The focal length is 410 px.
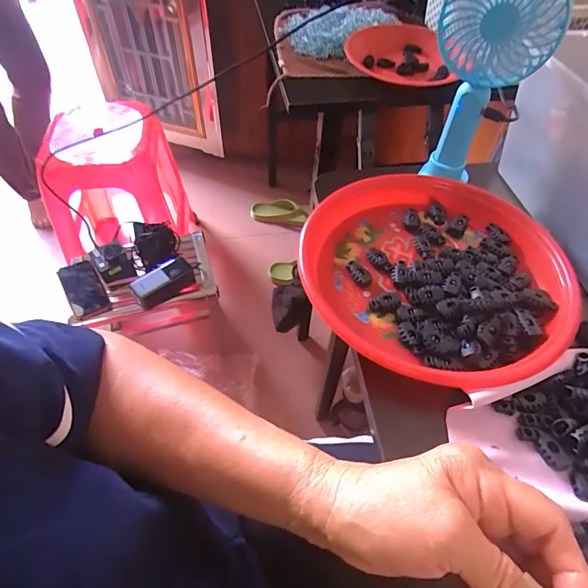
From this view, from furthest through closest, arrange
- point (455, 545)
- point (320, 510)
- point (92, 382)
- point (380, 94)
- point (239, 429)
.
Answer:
point (380, 94)
point (92, 382)
point (239, 429)
point (320, 510)
point (455, 545)

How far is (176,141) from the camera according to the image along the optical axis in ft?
5.51

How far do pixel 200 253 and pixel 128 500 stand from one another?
32.39 inches

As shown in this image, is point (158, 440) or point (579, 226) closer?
point (158, 440)

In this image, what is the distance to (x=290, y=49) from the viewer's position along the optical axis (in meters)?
0.69

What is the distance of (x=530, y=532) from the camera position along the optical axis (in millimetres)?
212

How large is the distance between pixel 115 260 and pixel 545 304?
84.5 centimetres

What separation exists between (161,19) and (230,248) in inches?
36.27

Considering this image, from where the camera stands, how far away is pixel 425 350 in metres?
0.33

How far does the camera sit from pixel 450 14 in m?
0.35

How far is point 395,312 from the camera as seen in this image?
0.36 meters

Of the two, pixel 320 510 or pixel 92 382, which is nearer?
pixel 320 510

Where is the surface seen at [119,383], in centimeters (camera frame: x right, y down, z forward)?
(-12.7, 6.5, 29.9)

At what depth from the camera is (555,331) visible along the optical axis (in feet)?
1.09

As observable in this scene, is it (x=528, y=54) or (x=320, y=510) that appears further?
(x=528, y=54)

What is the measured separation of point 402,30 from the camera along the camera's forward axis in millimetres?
666

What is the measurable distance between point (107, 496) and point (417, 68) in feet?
2.26

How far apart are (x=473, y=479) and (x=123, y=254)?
0.87 metres

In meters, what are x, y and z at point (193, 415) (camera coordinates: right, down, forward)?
(-0.068, 0.082, 0.281)

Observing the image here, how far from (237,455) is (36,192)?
1.60m

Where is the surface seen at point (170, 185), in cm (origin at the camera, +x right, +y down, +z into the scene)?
(-43.6, -38.4, 141.8)

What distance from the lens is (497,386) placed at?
0.30 m

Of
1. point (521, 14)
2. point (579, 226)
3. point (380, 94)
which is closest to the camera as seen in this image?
point (521, 14)
